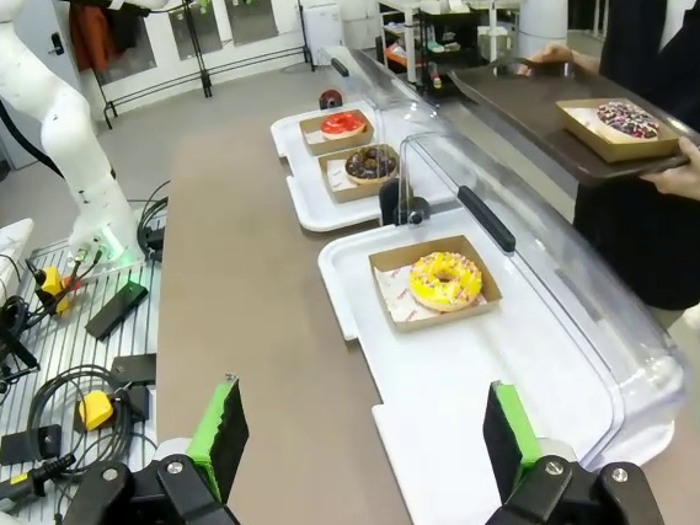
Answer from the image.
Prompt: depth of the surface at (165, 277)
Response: Approx. 0.69 meters.

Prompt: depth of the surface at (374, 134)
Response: Approx. 0.93 meters.

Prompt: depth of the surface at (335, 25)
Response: Approx. 3.65 meters.

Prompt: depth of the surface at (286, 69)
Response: Approx. 3.89 meters.

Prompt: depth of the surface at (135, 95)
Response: Approx. 3.70 meters.

